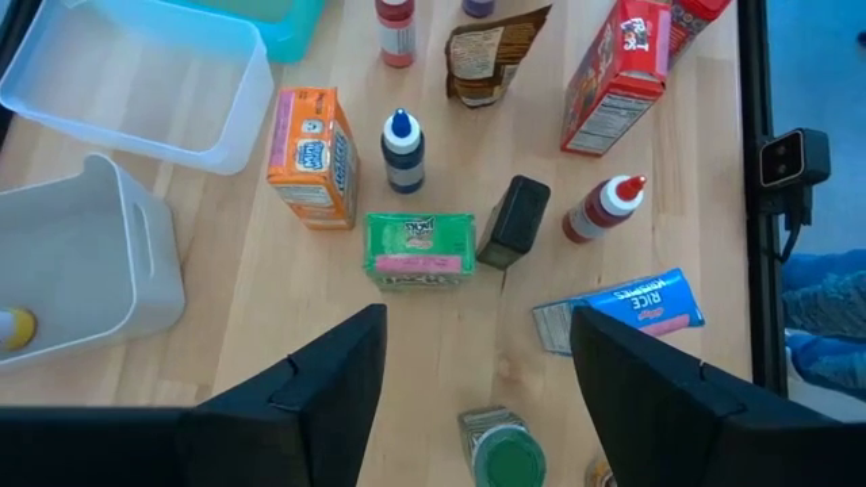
<question>After turning the picture upside down, would the green-lidded jar at 504,452 end up nearer the top edge than the green packet at 420,245?</question>
<answer>yes</answer>
<question>Pushing it away from the image centre, which direction does the white bin at 88,252 go: right or left?</question>
<answer>left</answer>
<question>Would the part of the white bin at 88,252 survive a crop that discards the left half of the image?</question>
<answer>no</answer>
